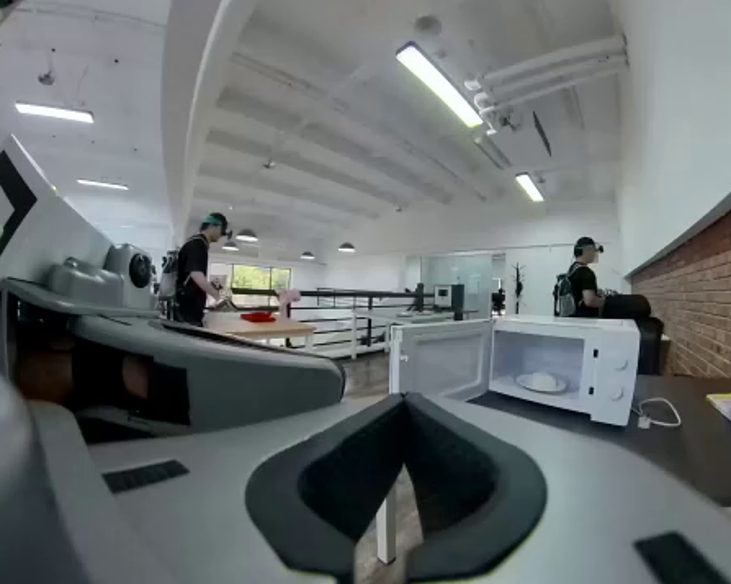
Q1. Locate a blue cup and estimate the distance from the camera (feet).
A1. The camera can't see the blue cup from here.

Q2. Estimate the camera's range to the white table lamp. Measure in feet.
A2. The camera can't see the white table lamp from here.

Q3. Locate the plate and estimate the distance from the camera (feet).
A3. (543, 385), 2.0 feet

